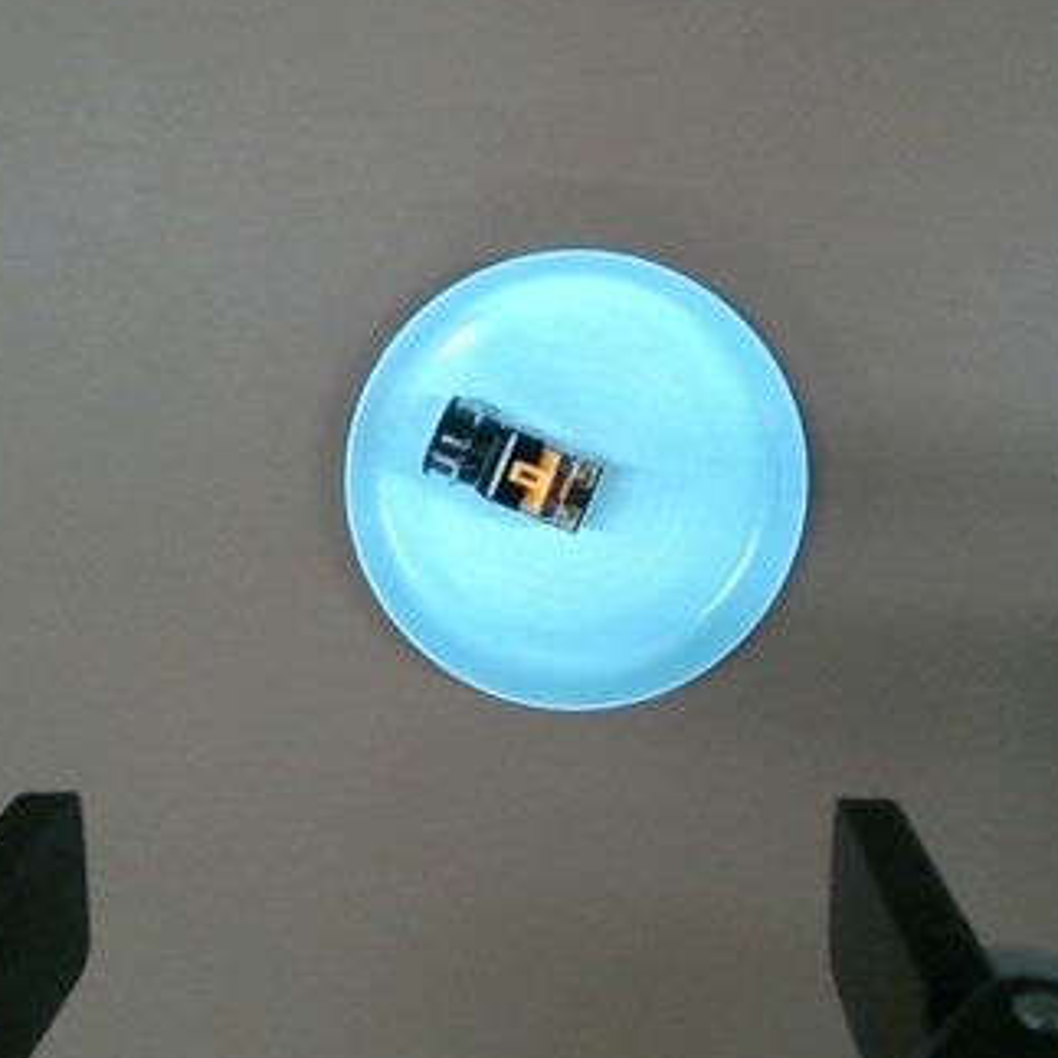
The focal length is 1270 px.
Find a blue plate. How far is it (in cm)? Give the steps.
Position in the image: (604, 355)
Edge pixels: (345, 481), (807, 481)
Size in pixels = 807 - 345 = 462 px
True size ≈ 18.7 cm
Depth = focal length * true size / size in pixels = 1270 * 18.7 / 462 = 51.4 cm
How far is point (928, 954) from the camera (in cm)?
11.6
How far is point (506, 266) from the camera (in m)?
0.509
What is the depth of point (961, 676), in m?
0.533
